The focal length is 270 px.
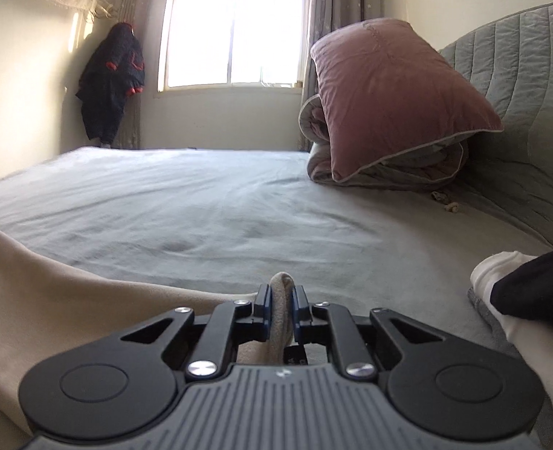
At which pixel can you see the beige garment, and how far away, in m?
(62, 293), 0.149 m

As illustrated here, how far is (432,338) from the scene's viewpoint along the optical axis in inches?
2.60

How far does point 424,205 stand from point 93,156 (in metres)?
1.499

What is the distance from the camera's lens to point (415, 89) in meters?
0.443

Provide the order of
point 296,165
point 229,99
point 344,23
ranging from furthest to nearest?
point 229,99
point 344,23
point 296,165

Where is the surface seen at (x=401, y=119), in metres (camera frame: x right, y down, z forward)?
(0.250, -0.213, 0.470)

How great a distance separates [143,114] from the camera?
2.222 metres

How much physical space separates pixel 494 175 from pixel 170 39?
109.24 inches

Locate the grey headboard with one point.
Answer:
[515,76]

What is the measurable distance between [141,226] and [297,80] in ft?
7.244

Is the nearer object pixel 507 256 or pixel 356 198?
pixel 507 256

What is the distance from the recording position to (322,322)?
9.2 cm

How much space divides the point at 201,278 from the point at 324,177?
52.8cm

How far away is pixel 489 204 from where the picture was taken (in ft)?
1.692

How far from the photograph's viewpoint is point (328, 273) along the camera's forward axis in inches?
11.45

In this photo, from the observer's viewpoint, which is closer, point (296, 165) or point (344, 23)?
point (296, 165)

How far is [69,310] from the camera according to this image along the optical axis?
0.145 metres

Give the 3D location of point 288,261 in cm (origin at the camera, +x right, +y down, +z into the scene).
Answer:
(1.4, 4.3, 31.7)

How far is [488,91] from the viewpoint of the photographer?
1.854 ft

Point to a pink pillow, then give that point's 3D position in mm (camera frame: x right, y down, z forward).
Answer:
(388, 94), at (232, -271, 478)
